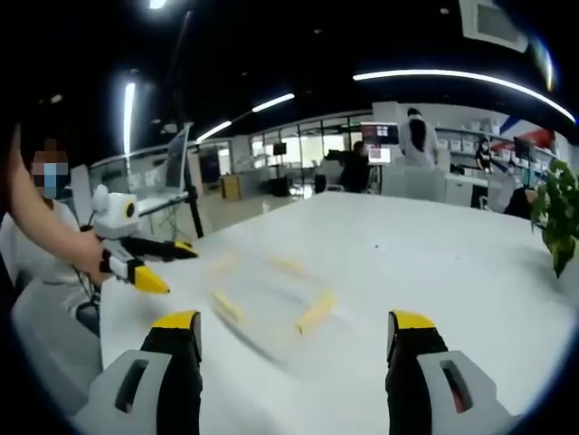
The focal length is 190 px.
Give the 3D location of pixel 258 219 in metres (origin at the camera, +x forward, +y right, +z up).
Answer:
(0.742, -0.134, 0.013)

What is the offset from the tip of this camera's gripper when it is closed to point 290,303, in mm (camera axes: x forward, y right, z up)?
(160, -14, -72)

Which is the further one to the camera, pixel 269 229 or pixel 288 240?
pixel 269 229

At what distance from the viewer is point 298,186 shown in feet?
16.258

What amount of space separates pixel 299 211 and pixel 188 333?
0.738 meters

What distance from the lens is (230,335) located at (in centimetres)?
22.5

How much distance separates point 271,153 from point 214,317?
16.260ft

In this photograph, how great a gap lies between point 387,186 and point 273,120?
489.8cm

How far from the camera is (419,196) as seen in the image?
1202 mm

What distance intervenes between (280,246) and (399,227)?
0.361 metres

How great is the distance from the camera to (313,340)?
213 millimetres

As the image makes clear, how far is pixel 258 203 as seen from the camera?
14.226 feet

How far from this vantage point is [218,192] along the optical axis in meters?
5.441

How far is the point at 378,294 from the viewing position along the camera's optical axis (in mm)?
279

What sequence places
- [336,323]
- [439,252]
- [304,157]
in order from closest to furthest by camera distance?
1. [336,323]
2. [439,252]
3. [304,157]

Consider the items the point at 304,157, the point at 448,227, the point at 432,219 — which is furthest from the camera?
the point at 304,157

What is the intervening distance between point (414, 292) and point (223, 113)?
5518 mm

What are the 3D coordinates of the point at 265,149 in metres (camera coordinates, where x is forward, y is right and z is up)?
(5.463, -0.819, 2.241)

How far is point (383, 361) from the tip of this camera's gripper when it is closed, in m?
0.146

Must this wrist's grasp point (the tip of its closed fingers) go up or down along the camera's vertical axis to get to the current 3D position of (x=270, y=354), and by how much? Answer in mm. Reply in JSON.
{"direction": "down", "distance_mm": 107}

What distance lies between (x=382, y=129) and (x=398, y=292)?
319.4cm

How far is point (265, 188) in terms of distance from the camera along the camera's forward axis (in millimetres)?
5146

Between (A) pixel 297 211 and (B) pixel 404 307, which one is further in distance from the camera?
(A) pixel 297 211

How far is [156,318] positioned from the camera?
24.2 cm

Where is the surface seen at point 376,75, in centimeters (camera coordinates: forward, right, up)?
(255.1, 158.8, 277.9)

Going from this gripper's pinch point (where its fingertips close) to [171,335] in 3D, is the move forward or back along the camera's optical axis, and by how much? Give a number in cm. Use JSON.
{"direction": "back", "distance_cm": 6.1}
